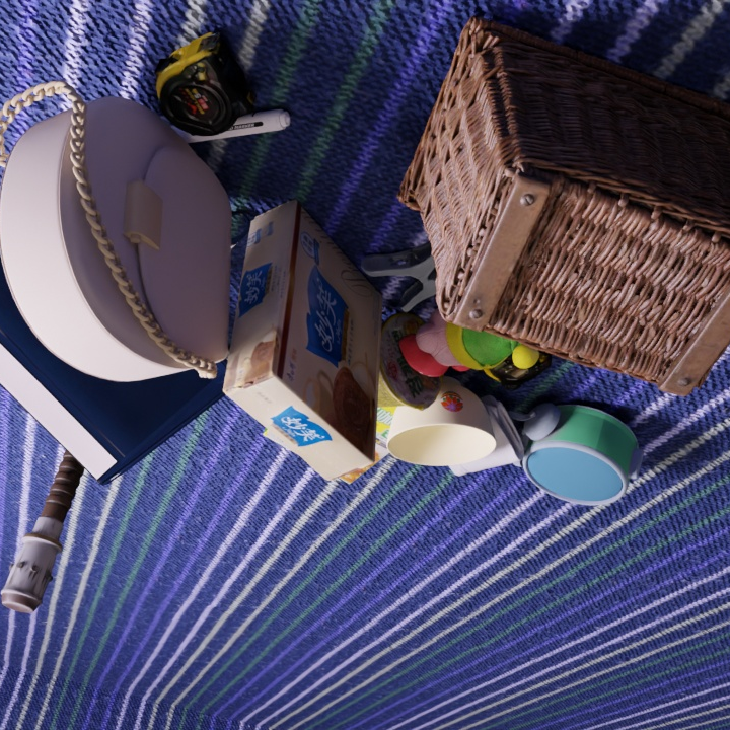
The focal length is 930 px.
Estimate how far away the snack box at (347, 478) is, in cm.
110.9
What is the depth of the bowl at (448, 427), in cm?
101.9
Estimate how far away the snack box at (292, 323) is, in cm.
84.2
